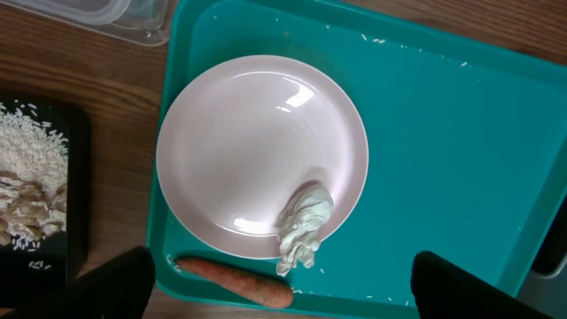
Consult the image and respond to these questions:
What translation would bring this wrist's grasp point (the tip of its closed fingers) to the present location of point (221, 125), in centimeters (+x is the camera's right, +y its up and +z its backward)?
(-5.5, 6.5, -16.2)

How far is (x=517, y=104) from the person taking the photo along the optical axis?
11.18 inches

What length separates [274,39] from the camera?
0.811 ft

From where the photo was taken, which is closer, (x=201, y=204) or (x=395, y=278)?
(x=201, y=204)

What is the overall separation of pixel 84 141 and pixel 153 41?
105 mm

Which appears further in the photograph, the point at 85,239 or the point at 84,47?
the point at 85,239

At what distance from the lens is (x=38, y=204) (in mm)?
252

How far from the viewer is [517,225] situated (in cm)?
32.2

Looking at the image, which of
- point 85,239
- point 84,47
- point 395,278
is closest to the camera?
point 84,47

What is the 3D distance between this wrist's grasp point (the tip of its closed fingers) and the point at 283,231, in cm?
17.6

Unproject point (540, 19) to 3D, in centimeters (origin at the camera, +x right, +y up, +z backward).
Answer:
(24.0, 13.1, -26.7)

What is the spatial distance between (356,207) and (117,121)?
0.243 metres

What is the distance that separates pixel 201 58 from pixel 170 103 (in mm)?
47

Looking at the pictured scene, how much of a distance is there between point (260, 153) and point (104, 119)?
14.3 cm

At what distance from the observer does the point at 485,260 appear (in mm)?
331

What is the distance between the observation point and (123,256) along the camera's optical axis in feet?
0.266

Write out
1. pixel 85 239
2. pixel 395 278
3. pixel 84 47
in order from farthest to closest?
pixel 395 278, pixel 85 239, pixel 84 47

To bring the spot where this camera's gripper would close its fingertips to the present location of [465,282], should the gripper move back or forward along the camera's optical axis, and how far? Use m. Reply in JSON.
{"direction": "back", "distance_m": 0.025}

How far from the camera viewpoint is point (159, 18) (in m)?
0.234

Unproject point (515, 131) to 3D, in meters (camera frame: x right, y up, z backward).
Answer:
(0.236, 0.030, -0.291)

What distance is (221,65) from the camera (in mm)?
232

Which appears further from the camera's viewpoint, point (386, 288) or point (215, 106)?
point (386, 288)

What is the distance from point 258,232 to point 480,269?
0.872 ft

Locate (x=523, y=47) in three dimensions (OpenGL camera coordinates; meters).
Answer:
(0.228, 0.108, -0.272)

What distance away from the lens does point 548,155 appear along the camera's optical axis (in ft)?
0.992

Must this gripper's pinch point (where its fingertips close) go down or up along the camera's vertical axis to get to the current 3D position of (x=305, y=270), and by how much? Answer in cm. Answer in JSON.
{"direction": "down", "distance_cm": 8.6}

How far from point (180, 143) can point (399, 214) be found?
23.1 centimetres
